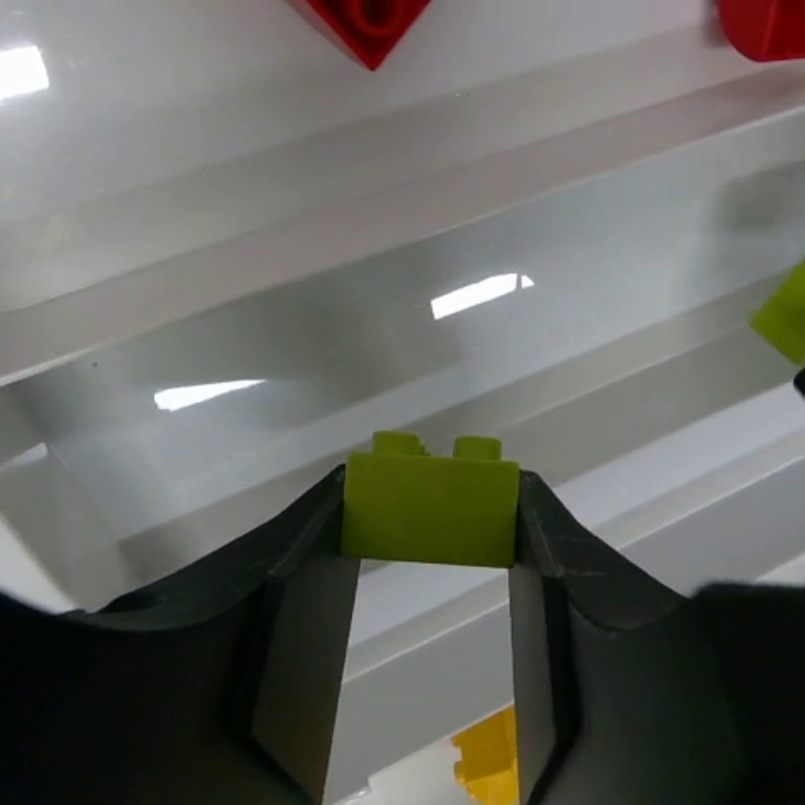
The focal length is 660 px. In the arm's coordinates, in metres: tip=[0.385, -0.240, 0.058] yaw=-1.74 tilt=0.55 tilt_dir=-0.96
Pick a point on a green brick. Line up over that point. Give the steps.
Green brick: at (416, 507)
Where the gripper would land: (426, 482)
Error right in the image ~ -0.010 m
Error up in the image ~ 0.010 m (as if seen from straight overhead; perspective puts the point's pixel below the landing spot)
Image right, in the arm's axes = (cos(yaw), sin(yaw)) = (cos(-1.74), sin(-1.74)) = (-0.168, -0.986)
Image up, in the arm's axes = (-sin(yaw), cos(yaw)) = (0.986, -0.168)
Move = error right * image right + error up * image up = -0.010 * (-0.168, -0.986) + 0.010 * (0.986, -0.168) = (0.012, 0.008) m
New position = tip + move = (0.385, -0.240) + (0.012, 0.008) = (0.397, -0.232) m
Distance to move = sqrt(0.012**2 + 0.008**2) = 0.014 m
Already lined up (within 0.02 m)? 0.014 < 0.02, so yes
